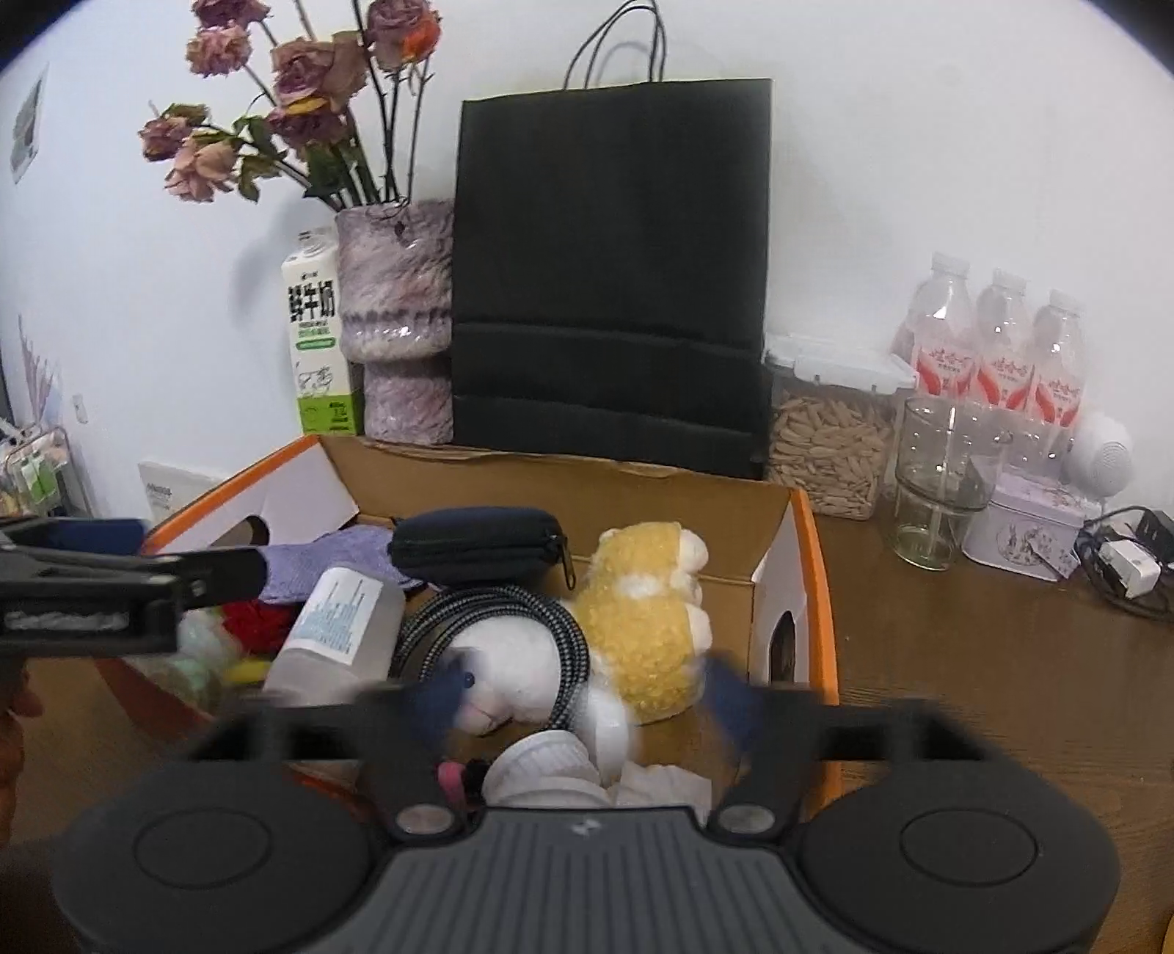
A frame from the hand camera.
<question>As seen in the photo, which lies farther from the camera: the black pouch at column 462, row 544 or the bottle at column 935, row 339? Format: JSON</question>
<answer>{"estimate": "bottle"}</answer>
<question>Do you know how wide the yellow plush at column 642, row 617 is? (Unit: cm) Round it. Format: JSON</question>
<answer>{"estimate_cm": 5}</answer>
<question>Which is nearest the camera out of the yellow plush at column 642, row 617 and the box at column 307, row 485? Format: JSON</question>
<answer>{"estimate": "yellow plush"}</answer>
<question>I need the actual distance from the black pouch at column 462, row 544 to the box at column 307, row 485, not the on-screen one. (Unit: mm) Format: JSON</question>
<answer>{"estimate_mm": 203}</answer>
